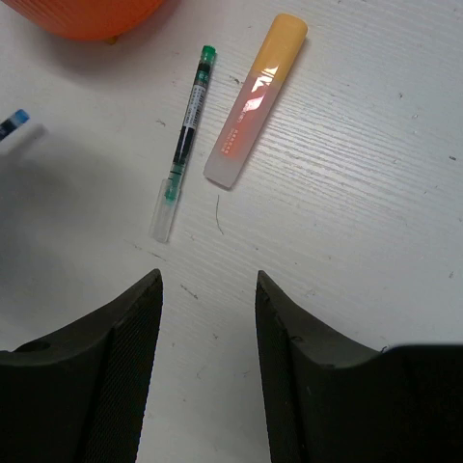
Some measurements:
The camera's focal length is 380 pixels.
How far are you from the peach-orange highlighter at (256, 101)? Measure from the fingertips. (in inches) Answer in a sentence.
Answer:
The Euclidean distance from the gripper fingertips to the peach-orange highlighter at (256, 101) is 5.9 inches.
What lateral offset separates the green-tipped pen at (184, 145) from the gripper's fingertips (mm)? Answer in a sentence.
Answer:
Centering the tool tip on the green-tipped pen at (184, 145) calls for a sideways translation of 23 millimetres to the left.
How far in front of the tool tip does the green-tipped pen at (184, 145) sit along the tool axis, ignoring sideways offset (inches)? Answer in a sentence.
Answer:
The approach-axis offset between the TCP and the green-tipped pen at (184, 145) is 5.4 inches.
